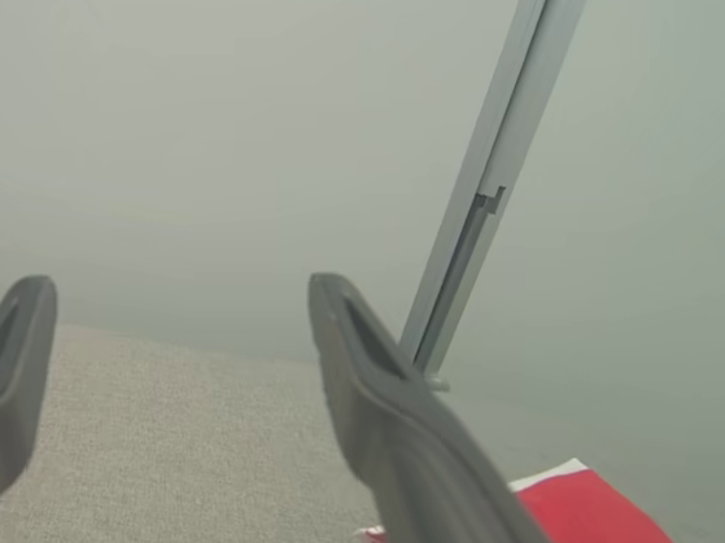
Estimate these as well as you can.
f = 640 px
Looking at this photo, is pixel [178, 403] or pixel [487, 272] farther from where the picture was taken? It would be pixel [487, 272].
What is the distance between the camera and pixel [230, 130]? The camera is 689 mm from pixel [230, 130].
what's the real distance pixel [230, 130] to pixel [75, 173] Looks like 179 mm.
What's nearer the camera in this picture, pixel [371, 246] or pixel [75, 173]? That would be pixel [75, 173].
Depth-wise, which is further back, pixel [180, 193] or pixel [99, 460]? My answer is pixel [180, 193].
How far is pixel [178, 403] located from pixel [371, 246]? The distance is about 427 mm.
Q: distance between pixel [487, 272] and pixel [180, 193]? Roughly 395 mm.
